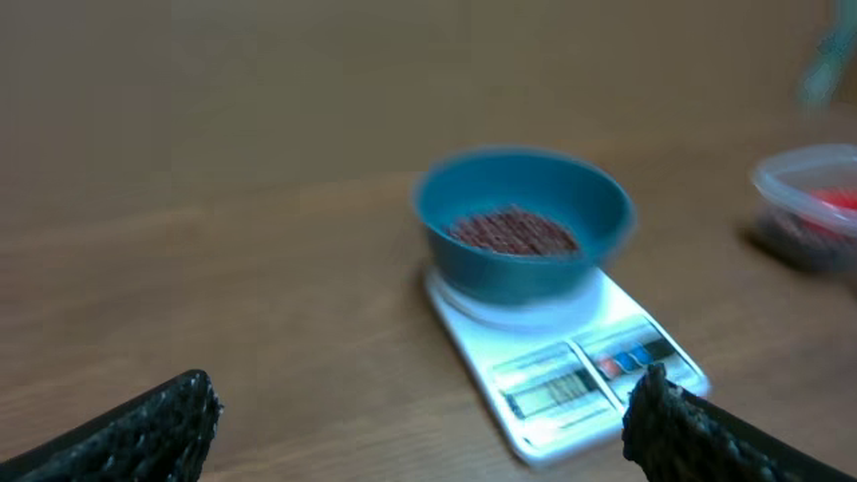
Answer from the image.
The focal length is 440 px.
For the fingertips to be even with the blue bowl @ (492,178), the arm must advance 33 cm.
Compared with the jaws, the white scale @ (557,354) is off to the right.
Compared with the fingertips, the blue bowl @ (492,178) sits off to the side by 6 cm to the right.
Depth-wise, along the approach, the white scale @ (557,354) lies in front of the fingers by 18 cm.
